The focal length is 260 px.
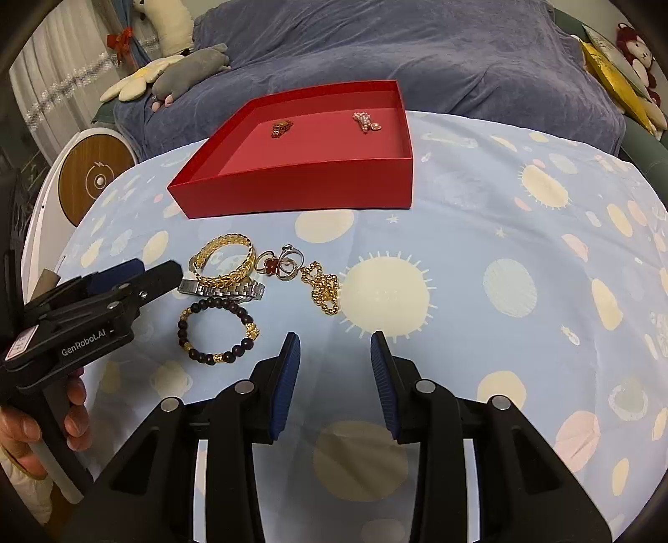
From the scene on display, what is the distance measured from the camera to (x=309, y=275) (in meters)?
0.19

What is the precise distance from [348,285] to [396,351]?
0.06 meters

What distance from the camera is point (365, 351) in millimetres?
150

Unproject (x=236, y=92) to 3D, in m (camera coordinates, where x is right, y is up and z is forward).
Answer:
(-0.349, 0.635, 0.705)

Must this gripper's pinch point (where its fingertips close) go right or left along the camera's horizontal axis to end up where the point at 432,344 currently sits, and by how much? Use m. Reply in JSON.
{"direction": "right", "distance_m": 0.059}

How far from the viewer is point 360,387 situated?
0.14 meters

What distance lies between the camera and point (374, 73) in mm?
600

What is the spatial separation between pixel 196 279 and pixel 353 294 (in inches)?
5.50

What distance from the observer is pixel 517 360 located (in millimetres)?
125

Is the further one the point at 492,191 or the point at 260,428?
the point at 492,191

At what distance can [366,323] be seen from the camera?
0.525 ft

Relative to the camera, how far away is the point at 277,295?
18.4 centimetres

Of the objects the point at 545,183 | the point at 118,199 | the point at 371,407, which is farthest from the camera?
the point at 118,199

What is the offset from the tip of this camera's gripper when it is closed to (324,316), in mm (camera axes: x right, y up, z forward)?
(-8, 7, 39)

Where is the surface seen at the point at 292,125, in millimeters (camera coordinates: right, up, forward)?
(-64, 222, 343)

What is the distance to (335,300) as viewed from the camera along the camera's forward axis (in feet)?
0.57

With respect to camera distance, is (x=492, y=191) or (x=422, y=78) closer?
(x=492, y=191)

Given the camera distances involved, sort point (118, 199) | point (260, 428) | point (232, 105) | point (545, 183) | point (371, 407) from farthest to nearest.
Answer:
point (232, 105) > point (118, 199) > point (545, 183) > point (371, 407) > point (260, 428)

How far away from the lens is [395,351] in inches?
5.77

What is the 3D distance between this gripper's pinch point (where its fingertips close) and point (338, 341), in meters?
0.03

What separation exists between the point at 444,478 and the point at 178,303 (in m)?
0.23

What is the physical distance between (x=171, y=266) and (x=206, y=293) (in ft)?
0.16

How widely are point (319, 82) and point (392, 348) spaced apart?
81.5 centimetres

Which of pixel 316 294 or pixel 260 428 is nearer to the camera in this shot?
pixel 260 428

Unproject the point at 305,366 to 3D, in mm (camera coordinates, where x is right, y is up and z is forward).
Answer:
(-18, -59, 151)

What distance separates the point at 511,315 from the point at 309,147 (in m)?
0.28

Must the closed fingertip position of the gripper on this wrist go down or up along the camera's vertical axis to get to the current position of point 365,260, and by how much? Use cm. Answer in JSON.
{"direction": "up", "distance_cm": 4.5}
